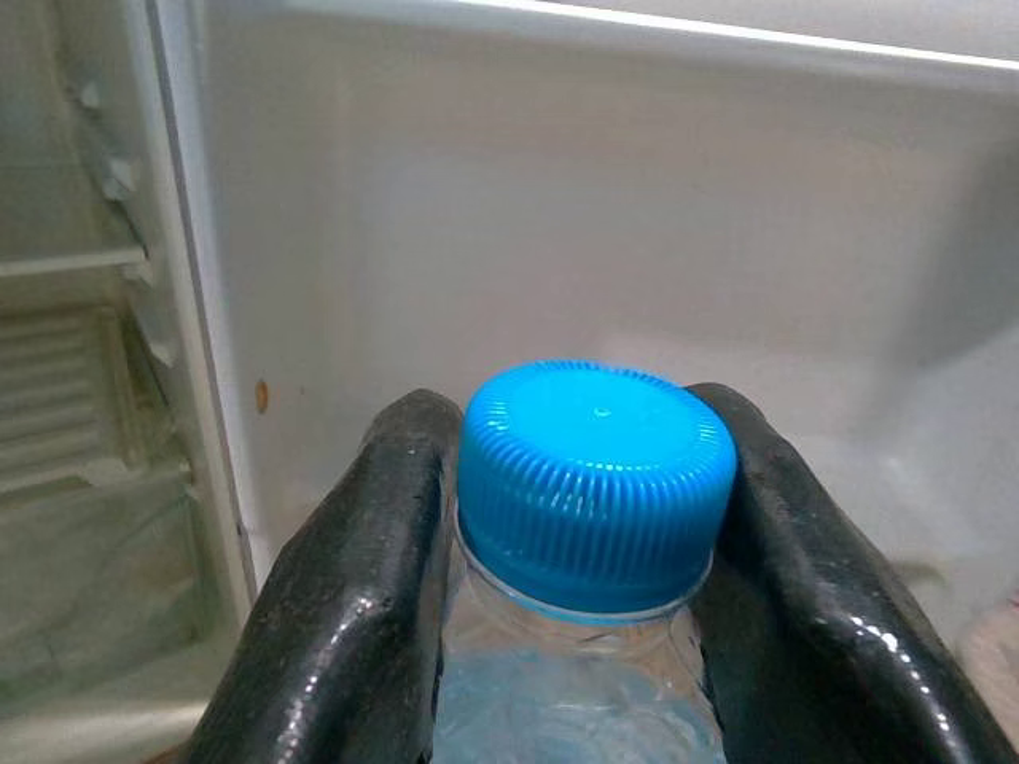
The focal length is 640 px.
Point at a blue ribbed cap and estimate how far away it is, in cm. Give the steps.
Pixel: (599, 468)
Opposite edges: (461, 464), (723, 512)
Span in the image = sqrt((723 - 461)^2 + (512 - 464)^2) = 266 px
Real span: about 2.8 cm
Distance = focal length * real span / span in the image = 640 * 2.8 / 266 = 6.7 cm
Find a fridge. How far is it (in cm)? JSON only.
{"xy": [288, 214], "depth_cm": 21.1}
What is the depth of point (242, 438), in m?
0.243
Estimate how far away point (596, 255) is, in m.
0.282
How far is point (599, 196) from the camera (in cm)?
26.3
